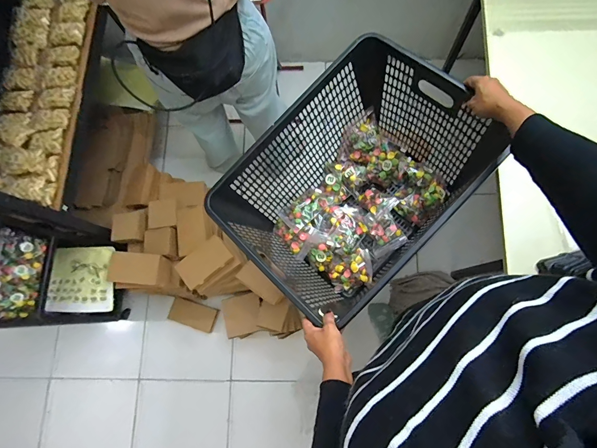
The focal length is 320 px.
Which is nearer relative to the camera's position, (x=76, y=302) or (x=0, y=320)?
(x=0, y=320)

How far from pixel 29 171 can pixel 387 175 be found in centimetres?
104.9

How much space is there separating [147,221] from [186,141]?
1.706ft

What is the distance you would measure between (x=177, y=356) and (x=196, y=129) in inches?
36.20

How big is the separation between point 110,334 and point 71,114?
0.93 meters

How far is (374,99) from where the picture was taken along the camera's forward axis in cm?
86.3

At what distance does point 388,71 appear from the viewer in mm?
759

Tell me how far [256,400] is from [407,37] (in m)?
1.67

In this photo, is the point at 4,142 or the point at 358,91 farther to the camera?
the point at 4,142

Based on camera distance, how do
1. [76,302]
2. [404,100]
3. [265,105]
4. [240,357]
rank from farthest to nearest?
[240,357]
[76,302]
[265,105]
[404,100]

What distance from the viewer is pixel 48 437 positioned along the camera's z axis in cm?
128.5

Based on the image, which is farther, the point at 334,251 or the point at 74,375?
the point at 74,375

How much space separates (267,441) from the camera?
1233mm

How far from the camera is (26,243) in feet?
3.40

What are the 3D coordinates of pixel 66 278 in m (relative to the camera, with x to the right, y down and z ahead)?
(-0.831, 0.201, 1.214)

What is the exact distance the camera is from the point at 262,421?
1252 millimetres

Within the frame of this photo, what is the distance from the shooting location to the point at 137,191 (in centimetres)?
135.2

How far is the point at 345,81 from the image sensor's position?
0.78 m

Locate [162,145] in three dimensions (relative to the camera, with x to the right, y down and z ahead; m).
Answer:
(-0.616, -0.357, 1.539)

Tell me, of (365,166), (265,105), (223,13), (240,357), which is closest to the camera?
(223,13)

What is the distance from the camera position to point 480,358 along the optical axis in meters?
0.23

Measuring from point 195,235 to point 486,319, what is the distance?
3.623 feet

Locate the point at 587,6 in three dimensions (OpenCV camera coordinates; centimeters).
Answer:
(72.0, -54.0, 76.8)
